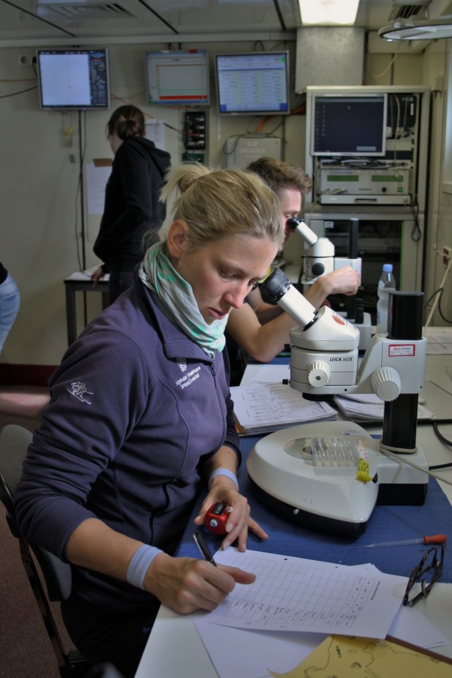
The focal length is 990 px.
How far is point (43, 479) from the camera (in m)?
1.608
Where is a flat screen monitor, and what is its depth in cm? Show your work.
Position in the image: (253, 83)
Endpoints: (216, 83), (288, 83)
Span in pixels = 288 - 216 = 72 px
Actual span ≈ 34.3 cm
Depth = focal length · actual span / span in pixels = 990 · 34.3 / 72 = 471.6 cm
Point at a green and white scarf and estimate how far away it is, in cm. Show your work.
Position in the image: (179, 301)
Endpoints: (145, 255), (217, 349)
Span in pixels = √((217 - 145)² + (349 - 255)²) = 118 px
Actual span ≈ 21.6 cm
Depth = focal length · actual span / span in pixels = 990 · 21.6 / 118 = 181.2 cm
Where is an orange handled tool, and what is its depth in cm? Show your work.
Position in the image: (411, 541)
Endpoints: (362, 546), (447, 537)
Span in pixels = √((447 - 362)² + (546 - 537)²) = 85 px
Actual span ≈ 14.4 cm
Depth = focal length · actual span / span in pixels = 990 · 14.4 / 85 = 167.7 cm
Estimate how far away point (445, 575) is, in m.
1.598
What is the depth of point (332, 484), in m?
1.721
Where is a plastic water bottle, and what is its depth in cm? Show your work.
Position in the image: (384, 298)
Endpoints: (380, 334), (388, 263)
Span in pixels = √((388 - 380)² + (334 - 263)²) = 71 px
Actual span ≈ 23.7 cm
Depth = focal length · actual span / span in pixels = 990 · 23.7 / 71 = 330.5 cm
